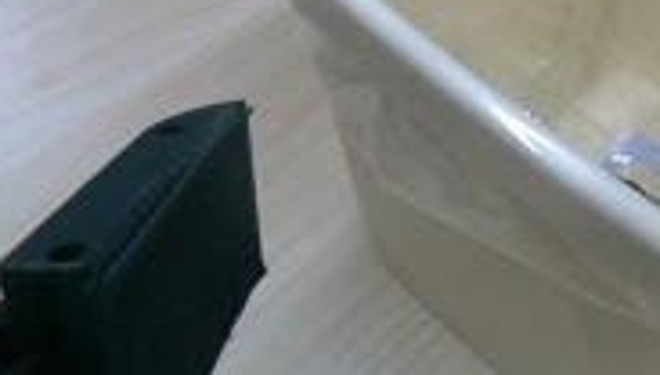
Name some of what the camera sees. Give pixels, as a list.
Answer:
- thin clear liner bag (445,156)

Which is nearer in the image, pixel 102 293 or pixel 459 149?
pixel 102 293

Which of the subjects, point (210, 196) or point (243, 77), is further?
point (243, 77)

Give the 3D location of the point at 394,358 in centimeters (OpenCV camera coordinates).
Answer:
(2.4, 6.0, 28.8)

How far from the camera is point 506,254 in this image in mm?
196

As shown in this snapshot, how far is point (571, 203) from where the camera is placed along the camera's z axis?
14.8 cm

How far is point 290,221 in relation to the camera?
323 mm

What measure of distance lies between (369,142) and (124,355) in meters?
0.13

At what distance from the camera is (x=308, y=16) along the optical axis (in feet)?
0.62

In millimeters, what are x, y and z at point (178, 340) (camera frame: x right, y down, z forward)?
(-14, 15, 83)

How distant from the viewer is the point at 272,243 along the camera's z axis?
31.9 centimetres

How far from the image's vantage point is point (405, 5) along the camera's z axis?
0.813ft

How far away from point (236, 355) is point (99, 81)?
15.0cm

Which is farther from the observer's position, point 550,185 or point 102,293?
point 550,185

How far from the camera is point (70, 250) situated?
7.3 centimetres

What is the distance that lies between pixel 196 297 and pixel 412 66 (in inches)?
3.62

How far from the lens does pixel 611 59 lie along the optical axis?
1.070ft

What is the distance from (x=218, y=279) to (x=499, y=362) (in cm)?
19.7
